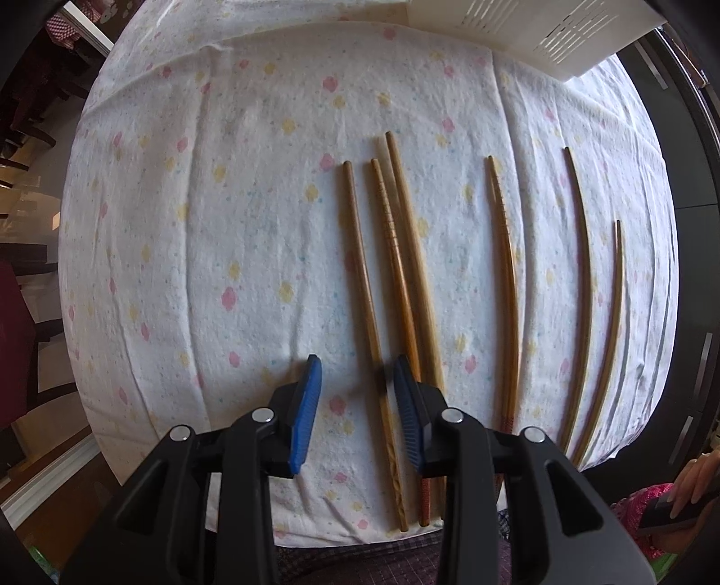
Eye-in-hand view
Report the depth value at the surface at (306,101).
11.6 cm, roughly.
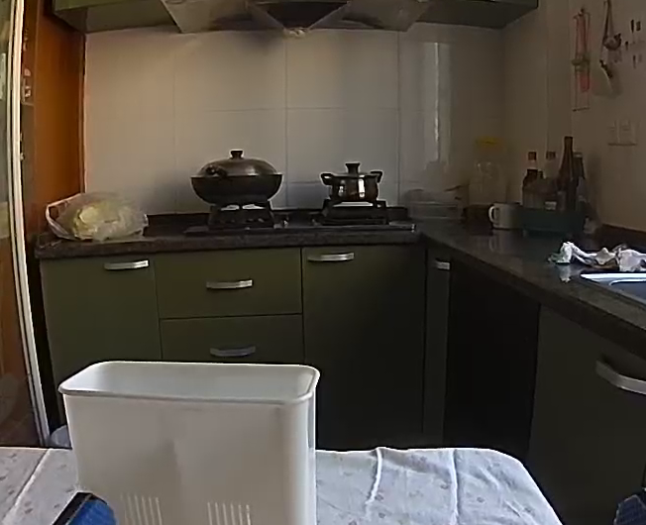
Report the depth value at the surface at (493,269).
128.0 cm, roughly.
